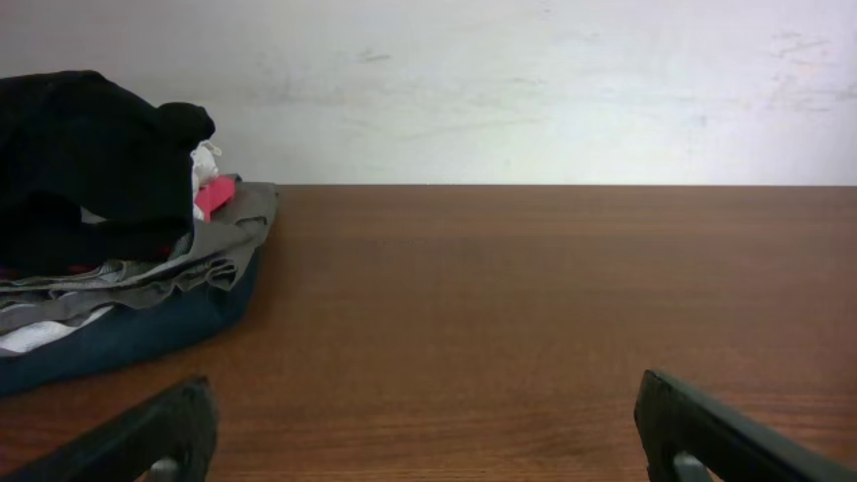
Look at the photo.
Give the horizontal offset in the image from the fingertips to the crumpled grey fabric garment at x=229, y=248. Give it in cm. left: 15.8 cm
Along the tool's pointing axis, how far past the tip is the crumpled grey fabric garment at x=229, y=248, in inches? 9.2 in
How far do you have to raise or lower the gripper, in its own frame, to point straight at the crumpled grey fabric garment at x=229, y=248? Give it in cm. down: 8.3 cm
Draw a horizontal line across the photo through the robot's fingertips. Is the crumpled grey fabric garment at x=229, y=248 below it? no
